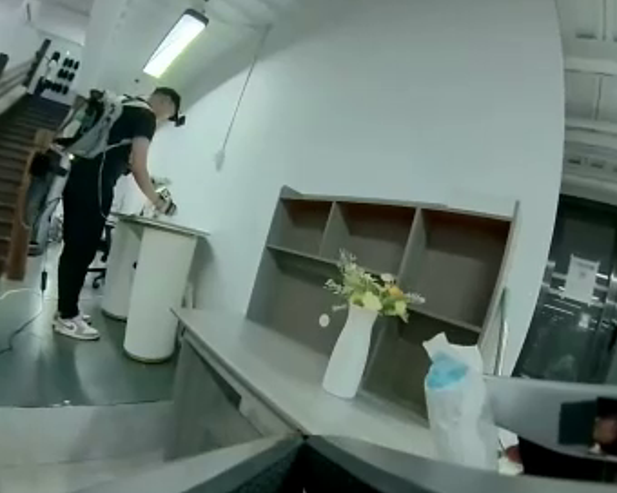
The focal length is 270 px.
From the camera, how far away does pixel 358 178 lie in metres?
1.093

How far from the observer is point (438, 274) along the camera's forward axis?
0.780 meters

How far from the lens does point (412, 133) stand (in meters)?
0.973

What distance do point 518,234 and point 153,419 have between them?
1489 mm

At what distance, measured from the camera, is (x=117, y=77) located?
296.3 centimetres

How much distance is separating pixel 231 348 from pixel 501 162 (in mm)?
976

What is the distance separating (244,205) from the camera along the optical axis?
5.198 ft

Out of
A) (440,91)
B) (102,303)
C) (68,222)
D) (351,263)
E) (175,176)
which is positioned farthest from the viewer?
(175,176)

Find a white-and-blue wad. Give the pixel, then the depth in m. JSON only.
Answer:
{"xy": [458, 397], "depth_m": 0.108}

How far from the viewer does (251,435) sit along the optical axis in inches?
35.00

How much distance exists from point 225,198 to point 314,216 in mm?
825

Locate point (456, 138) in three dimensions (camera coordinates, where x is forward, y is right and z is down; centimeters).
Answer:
(85.5, 48.5, -37.0)

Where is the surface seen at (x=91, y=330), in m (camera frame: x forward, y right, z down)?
(1.280, -1.272, 0.446)

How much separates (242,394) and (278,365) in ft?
0.429

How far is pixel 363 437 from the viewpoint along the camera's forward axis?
44.8 cm

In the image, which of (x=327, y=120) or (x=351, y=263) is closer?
(x=351, y=263)

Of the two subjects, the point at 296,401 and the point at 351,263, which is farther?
the point at 351,263

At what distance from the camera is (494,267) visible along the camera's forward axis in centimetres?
68.1
